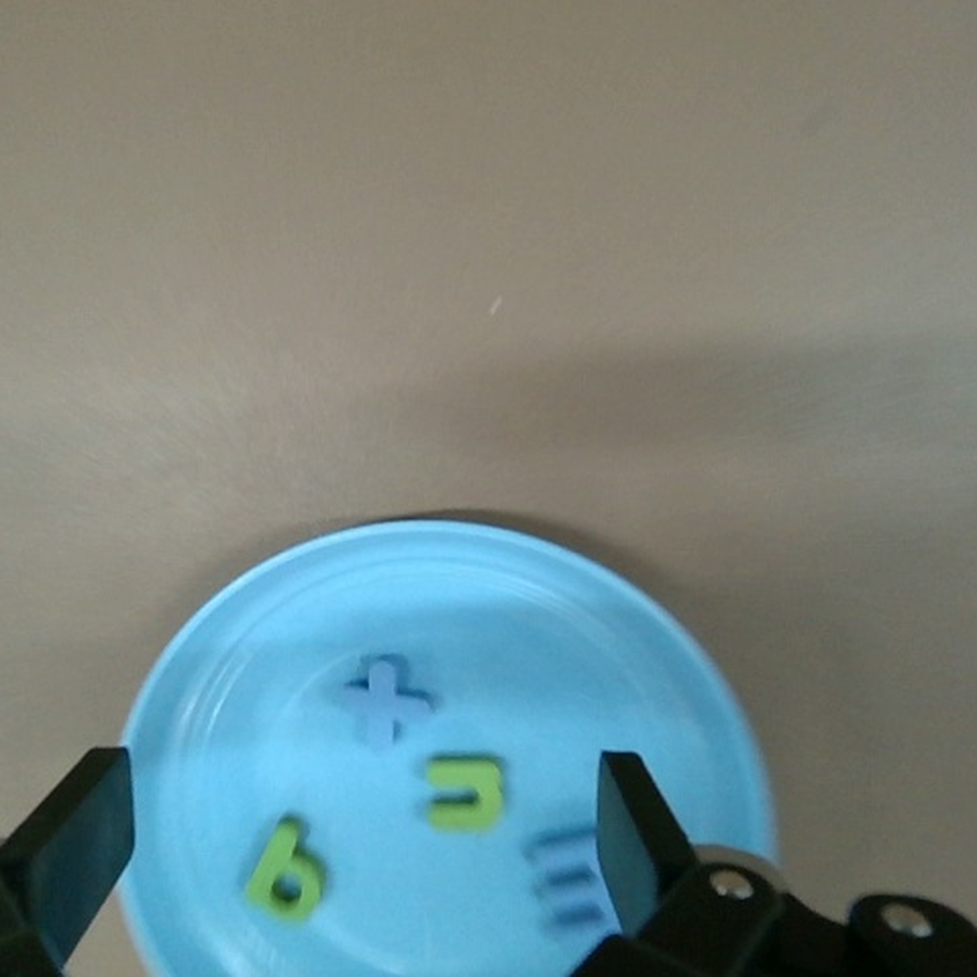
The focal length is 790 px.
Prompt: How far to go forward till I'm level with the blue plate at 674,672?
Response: 7.1 cm more.

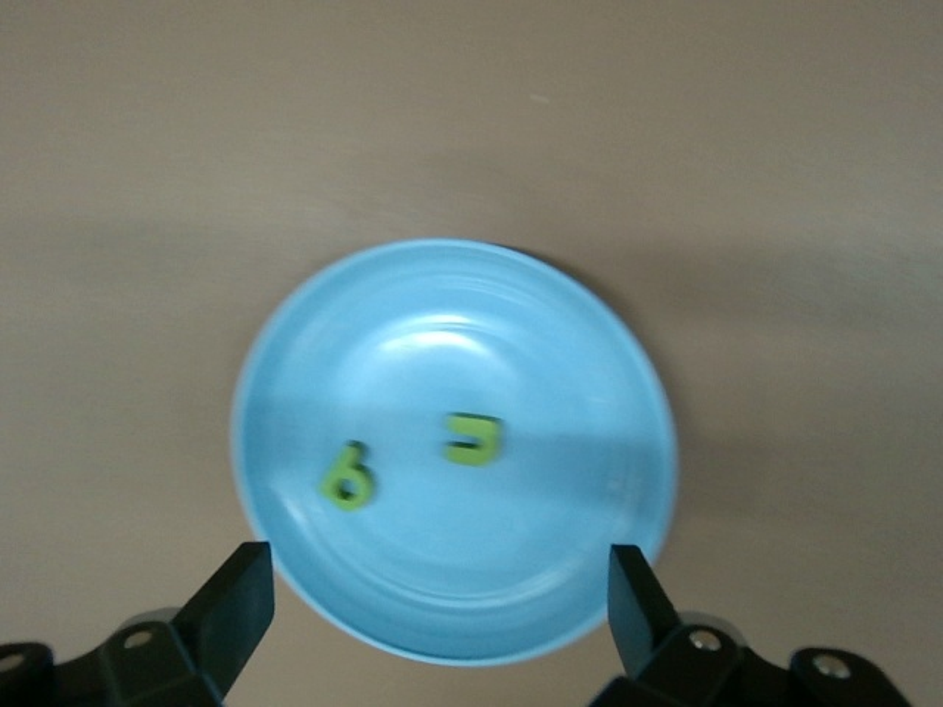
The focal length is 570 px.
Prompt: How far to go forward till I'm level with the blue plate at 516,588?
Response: 10.5 cm more.

